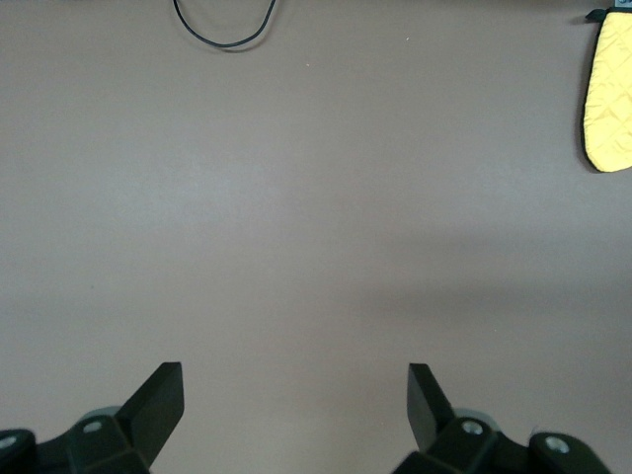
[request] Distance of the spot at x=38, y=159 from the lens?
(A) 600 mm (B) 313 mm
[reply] (A)
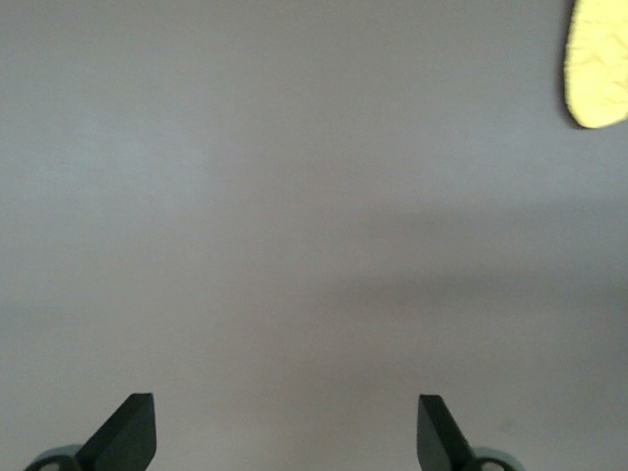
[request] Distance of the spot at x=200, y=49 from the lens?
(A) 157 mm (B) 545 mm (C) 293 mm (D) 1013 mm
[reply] (B)
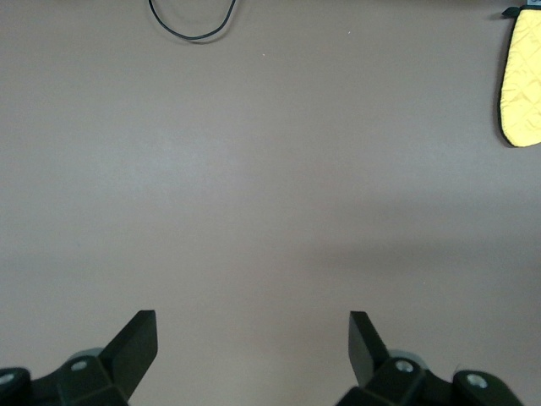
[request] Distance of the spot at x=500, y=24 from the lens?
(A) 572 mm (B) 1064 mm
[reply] (A)
